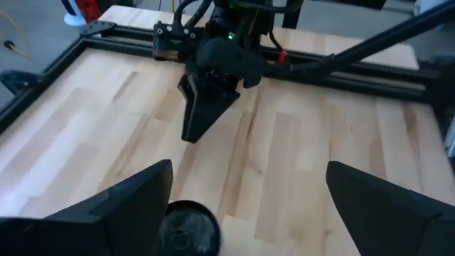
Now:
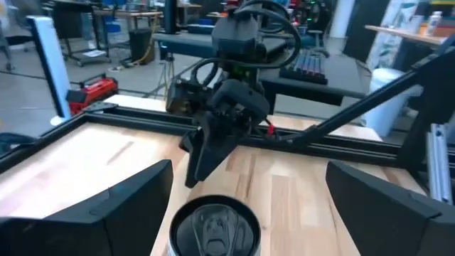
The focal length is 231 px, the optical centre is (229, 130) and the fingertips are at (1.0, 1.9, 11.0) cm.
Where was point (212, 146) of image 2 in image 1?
[201, 108]
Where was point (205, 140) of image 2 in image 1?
[194, 101]
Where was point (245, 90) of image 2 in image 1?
[232, 54]
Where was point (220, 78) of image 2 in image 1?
[213, 14]
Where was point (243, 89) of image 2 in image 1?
[230, 52]
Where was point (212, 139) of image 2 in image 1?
[201, 101]
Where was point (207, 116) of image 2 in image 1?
[194, 78]
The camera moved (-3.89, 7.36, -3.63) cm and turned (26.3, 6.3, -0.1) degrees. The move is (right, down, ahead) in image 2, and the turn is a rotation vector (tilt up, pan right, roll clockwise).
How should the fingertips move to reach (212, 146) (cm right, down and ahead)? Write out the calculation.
In image 1: (201, 108)
Lens distortion: small
With the camera's turn undone = (201, 108) rotated by (-26.3, -6.3, 0.1) degrees = (171, 219)
Shift in y = 219 - 146 = 73 px
Pixels from centre = 219 - 130 = 89 px
Depth = (focal length * move down - pixels from centre * move ahead) / shift = (231 * 7.36 - 89 * (-3.63)) / 73 = (1700.16 - (-323.07)) / 73 = 2023.23 / 73 = 27.7 cm
Right of the camera = (x - centre x) * depth / focal length = (212 - 229) * 27.7 / 231 = -2.0 cm
Down from the camera = (y - centre y) * depth / focal length = (146 - 130) * 27.7 / 231 = 1.9 cm
Offset = (right, down, depth) - fingertips = (-2.0, 1.9, 27.7) - (1.0, 1.9, 11.0) = (-3.0, 0.0, 16.7) cm
Between the fingers? no
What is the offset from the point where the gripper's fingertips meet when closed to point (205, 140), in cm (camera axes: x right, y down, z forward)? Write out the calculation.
In image 1: (194, 101)
Lens distortion: small
With the camera's turn undone = (194, 101) rotated by (-26.3, -6.3, 0.1) degrees = (164, 211)
Shift in y = 211 - 140 = 71 px
Pixels from centre = 211 - 130 = 81 px
Depth = (focal length * move down - pixels from centre * move ahead) / shift = (231 * 7.36 - 81 * (-3.63)) / 71 = (1700.16 - (-294.03)) / 71 = 1994.19 / 71 = 28.1 cm
Right of the camera = (x - centre x) * depth / focal length = (205 - 229) * 28.1 / 231 = -2.9 cm
Down from the camera = (y - centre y) * depth / focal length = (140 - 130) * 28.1 / 231 = 1.2 cm
Offset = (right, down, depth) - fingertips = (-2.9, 1.2, 28.1) - (1.0, 1.9, 11.0) = (-3.9, -0.7, 17.1) cm
Between the fingers? no
